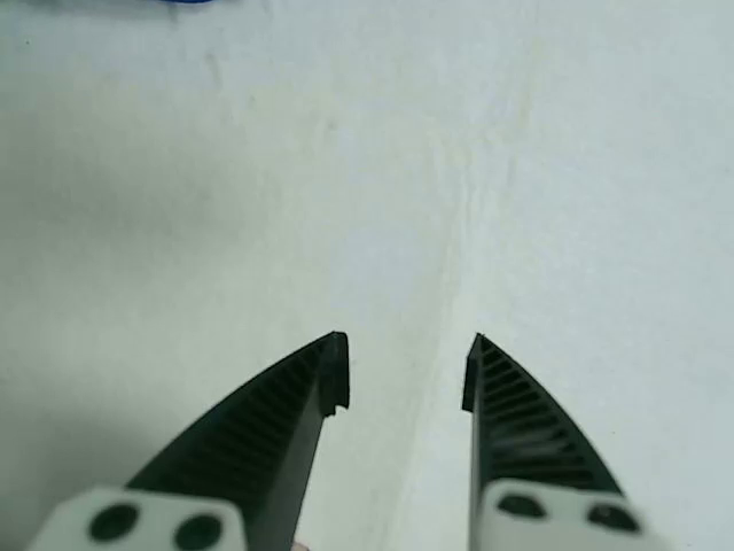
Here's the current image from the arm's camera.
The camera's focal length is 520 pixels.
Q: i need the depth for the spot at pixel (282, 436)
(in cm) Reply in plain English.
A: The spot at pixel (282, 436) appears at a camera distance of 9.5cm.
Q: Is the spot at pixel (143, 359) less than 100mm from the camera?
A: no
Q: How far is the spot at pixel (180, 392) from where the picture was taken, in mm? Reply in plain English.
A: Along the camera's viewing axis, the spot at pixel (180, 392) is 219mm out.
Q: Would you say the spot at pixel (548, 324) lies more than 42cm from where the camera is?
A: no
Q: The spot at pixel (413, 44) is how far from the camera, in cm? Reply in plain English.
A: The depth of the spot at pixel (413, 44) is 24.7cm.
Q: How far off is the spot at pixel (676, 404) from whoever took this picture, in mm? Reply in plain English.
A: In this image, the depth of the spot at pixel (676, 404) is roughly 270mm.
